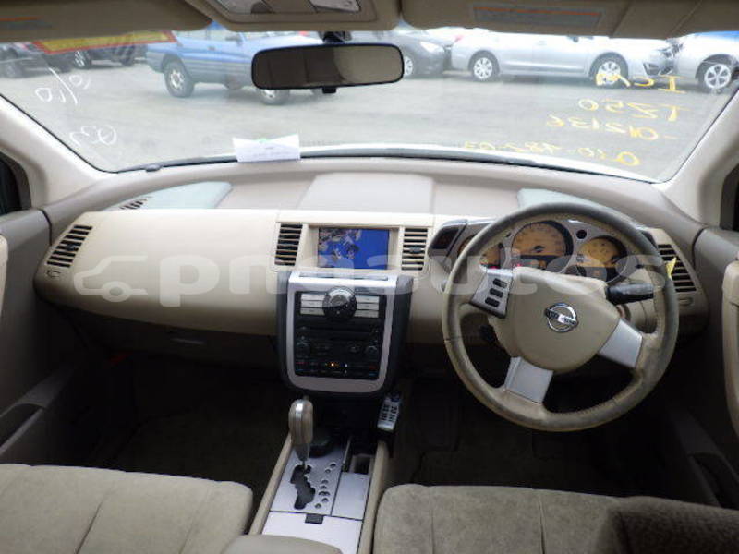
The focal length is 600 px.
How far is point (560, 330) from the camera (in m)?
0.96
